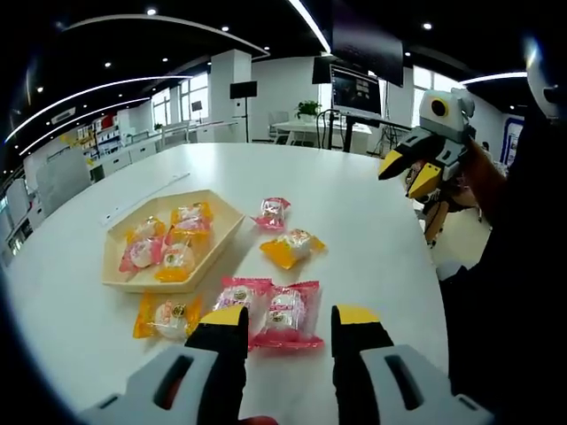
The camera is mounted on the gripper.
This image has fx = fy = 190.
If a depth cutoff kept only the closer of the yellow packet @ (294, 245) and the pink packet @ (290, 323), would the yellow packet @ (294, 245) be kept?
no
If this photo were converted to a disparity image with closer points shown lighter, which would be darker, the pink packet @ (290, 323) or the yellow packet @ (294, 245)?
the yellow packet
